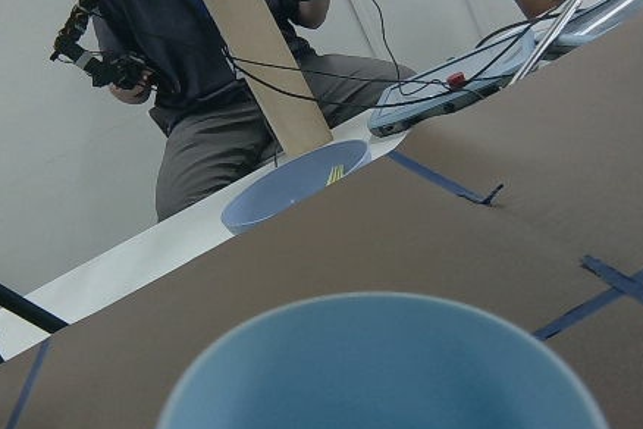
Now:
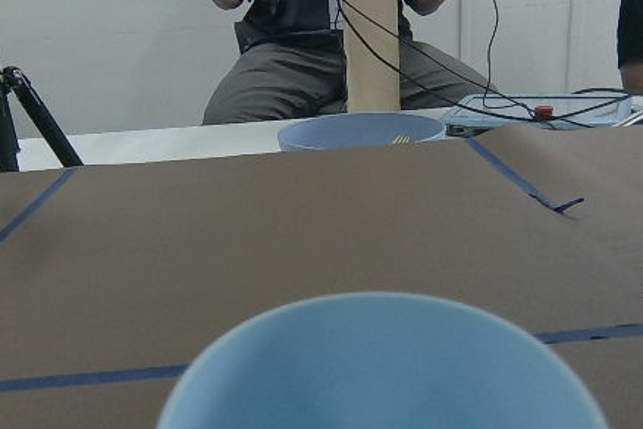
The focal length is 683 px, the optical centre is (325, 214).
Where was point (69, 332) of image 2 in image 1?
out of view
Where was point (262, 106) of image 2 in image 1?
[205, 180]
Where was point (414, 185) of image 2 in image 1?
[355, 228]
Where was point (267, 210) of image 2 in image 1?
[232, 314]
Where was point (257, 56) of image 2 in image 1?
[181, 135]
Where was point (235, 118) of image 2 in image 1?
[186, 202]
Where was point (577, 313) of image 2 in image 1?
[528, 314]
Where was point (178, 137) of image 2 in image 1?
[139, 245]
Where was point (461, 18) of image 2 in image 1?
[354, 9]
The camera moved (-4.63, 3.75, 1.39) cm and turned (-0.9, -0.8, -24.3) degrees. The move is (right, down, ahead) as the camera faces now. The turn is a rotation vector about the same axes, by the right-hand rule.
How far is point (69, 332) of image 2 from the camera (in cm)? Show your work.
In image 1: out of view, so can't triangulate
Depth by eye ≈ 36.1 cm
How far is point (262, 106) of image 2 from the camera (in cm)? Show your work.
In image 1: (205, 180)
Lens distortion: small
Corrected for the turn = (205, 180) rotated by (0.9, 0.8, 24.3) degrees = (241, 125)
Parallax in x = 241 - 262 = -21 px
Pixels from centre = 241 - 325 = -84 px
Depth = (focal length · move right - pixels from centre · move ahead) / parallax = (683 · (-4.63) - (-84) · 1.39) / (-21) = (-3162.29 - (-116.76)) / (-21) = -3045.53 / (-21) = 145.0 cm
